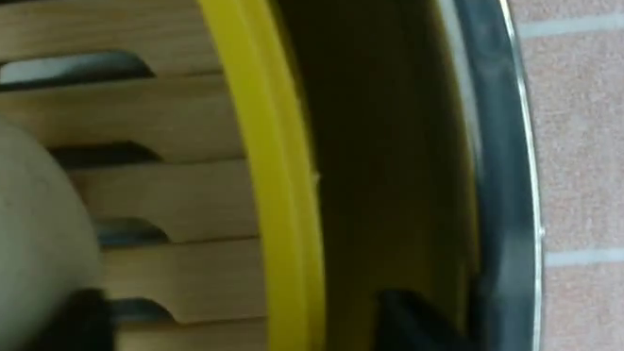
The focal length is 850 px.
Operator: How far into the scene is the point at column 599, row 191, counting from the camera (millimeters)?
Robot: 178mm
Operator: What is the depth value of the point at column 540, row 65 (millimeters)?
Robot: 172mm
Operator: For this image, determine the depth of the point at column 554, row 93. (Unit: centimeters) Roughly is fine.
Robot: 17cm
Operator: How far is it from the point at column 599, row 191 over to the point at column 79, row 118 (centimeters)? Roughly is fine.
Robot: 10cm
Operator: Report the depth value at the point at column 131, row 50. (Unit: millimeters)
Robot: 137mm
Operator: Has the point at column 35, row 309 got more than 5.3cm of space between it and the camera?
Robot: Yep
